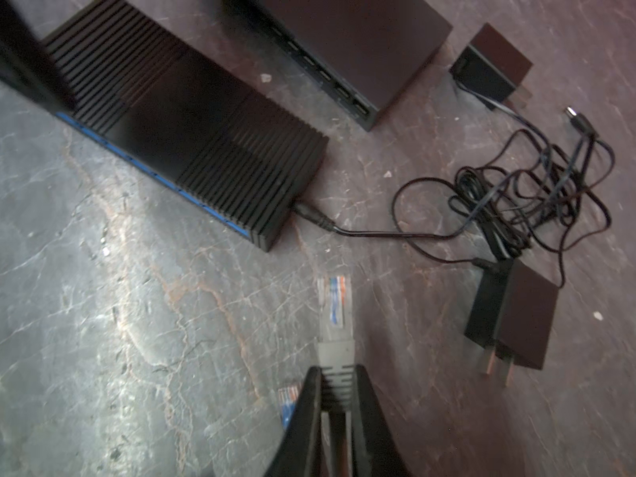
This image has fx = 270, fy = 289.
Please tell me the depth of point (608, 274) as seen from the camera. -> 7.8 in or so.
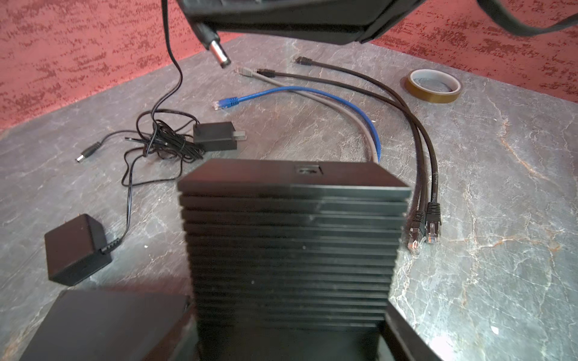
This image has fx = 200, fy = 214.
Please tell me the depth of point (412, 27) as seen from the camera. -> 19.6 in or so.
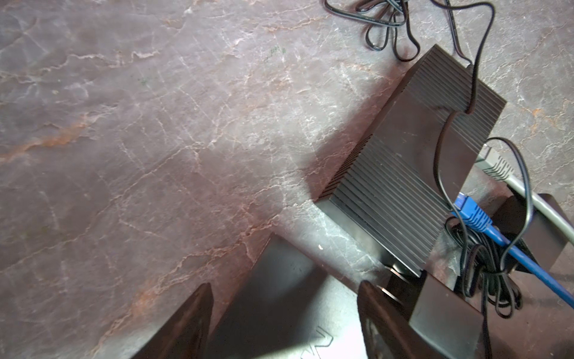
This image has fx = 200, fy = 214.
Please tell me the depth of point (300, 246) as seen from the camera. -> 5.4 in or so.
